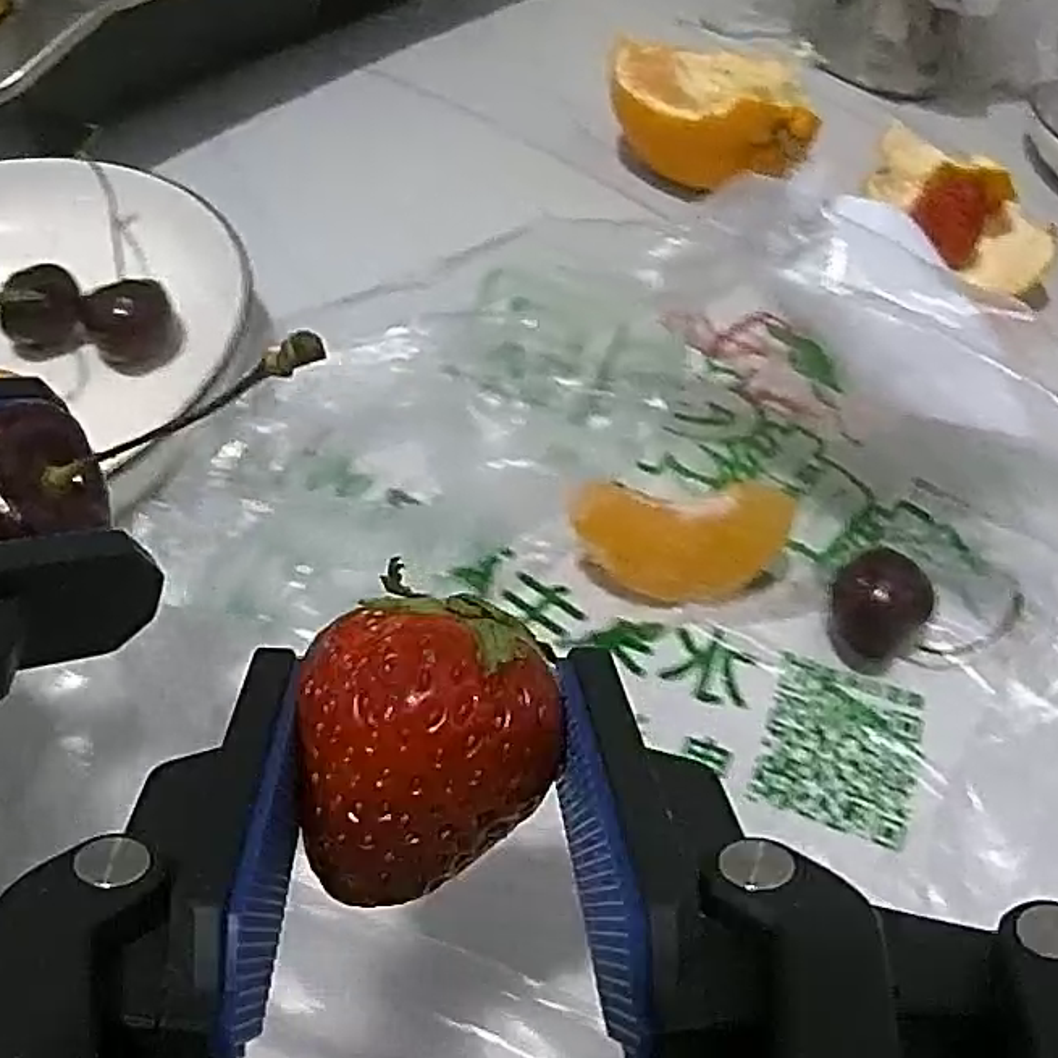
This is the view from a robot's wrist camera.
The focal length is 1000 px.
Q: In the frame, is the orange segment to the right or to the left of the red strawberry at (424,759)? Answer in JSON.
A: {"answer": "right"}
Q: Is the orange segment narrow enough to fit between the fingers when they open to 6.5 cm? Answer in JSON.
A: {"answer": true}
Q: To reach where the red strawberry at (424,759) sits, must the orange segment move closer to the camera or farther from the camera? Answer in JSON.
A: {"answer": "closer"}
